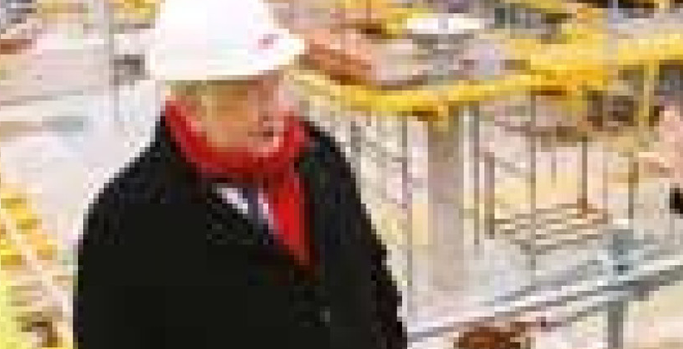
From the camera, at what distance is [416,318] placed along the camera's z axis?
352 cm

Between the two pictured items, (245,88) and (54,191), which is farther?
(54,191)

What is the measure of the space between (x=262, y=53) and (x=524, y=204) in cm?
615

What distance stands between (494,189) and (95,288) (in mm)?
6297

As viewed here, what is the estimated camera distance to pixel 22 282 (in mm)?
5924

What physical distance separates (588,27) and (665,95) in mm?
2313

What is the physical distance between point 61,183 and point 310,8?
1983 mm

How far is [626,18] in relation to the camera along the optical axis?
771 cm

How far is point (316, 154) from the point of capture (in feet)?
8.63

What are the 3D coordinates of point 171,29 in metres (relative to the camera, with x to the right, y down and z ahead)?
(-0.31, -0.26, 2.49)

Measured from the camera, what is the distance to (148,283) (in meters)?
2.53

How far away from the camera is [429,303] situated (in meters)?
7.11

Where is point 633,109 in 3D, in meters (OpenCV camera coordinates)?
(1.99, -0.45, 9.29)

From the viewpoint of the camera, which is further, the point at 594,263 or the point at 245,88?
the point at 594,263

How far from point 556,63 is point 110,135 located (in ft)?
12.5

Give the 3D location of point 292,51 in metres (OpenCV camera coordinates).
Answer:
(-0.09, -0.22, 2.51)

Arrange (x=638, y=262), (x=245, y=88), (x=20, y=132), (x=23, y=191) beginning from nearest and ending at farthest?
(x=245, y=88) → (x=638, y=262) → (x=23, y=191) → (x=20, y=132)

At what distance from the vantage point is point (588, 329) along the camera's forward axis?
688 centimetres

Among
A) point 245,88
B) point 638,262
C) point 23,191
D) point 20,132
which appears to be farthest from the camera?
point 20,132

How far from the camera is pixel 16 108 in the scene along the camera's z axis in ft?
33.0

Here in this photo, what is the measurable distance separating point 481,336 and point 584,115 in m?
3.23

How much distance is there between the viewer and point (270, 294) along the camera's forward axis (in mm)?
2534

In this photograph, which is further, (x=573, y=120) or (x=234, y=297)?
(x=573, y=120)
